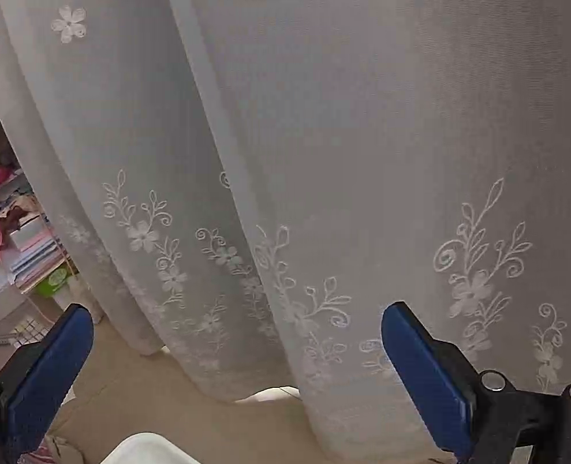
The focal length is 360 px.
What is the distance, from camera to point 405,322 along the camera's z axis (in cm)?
9.6

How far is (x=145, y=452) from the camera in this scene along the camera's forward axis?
0.340 m

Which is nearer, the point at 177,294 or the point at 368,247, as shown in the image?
the point at 368,247

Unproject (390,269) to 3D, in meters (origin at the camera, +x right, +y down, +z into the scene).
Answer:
(0.060, 0.021, 0.196)

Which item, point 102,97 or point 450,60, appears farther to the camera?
point 102,97

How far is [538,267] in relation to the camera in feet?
0.631

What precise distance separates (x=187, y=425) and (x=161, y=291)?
35.9 cm

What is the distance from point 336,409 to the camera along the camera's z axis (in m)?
0.312

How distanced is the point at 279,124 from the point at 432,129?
7.2 cm

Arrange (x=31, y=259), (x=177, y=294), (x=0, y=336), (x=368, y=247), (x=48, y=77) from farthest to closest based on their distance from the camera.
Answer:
(x=0, y=336)
(x=31, y=259)
(x=177, y=294)
(x=48, y=77)
(x=368, y=247)

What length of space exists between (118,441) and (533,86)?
2.726ft

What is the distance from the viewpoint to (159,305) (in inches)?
17.67

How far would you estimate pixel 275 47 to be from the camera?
134mm

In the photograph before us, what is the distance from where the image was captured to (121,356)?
78.7 cm

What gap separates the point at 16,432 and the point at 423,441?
16.97 inches

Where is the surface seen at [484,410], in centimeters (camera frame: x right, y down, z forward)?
(4.5, 4.0, 6.3)

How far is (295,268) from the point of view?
0.210 metres

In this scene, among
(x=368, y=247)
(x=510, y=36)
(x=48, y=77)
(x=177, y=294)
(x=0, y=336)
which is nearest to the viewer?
(x=510, y=36)

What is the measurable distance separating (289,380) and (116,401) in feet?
1.363

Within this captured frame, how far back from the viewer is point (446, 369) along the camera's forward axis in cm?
7.6

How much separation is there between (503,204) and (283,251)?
133mm

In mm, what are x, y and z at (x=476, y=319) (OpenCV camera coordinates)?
(143, 66, 232)

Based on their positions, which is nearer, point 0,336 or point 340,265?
point 340,265
